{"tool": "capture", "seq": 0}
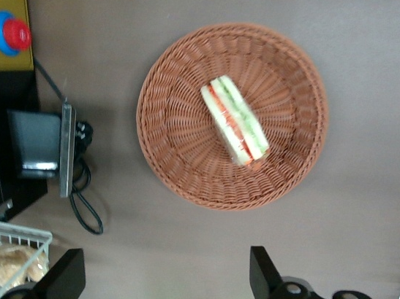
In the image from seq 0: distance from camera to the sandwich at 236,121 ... 40 cm
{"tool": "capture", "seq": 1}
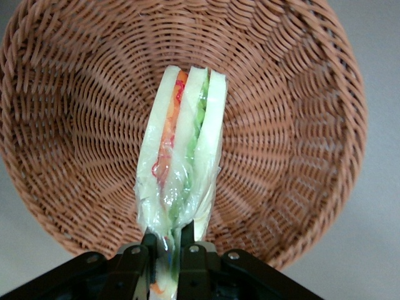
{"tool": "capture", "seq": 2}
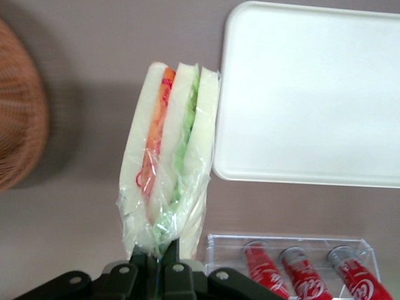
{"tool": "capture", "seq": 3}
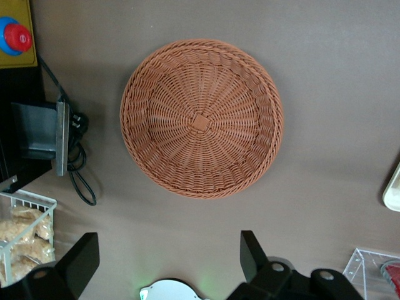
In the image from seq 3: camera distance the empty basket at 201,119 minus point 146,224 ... -14 cm
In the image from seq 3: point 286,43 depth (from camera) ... 41 cm
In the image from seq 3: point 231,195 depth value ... 54 cm
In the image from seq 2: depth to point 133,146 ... 16 cm
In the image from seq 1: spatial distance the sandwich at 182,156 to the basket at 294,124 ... 12 cm
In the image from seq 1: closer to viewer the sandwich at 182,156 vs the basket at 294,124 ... the sandwich
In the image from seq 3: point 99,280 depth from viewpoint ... 71 cm
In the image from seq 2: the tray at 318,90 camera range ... 43 cm
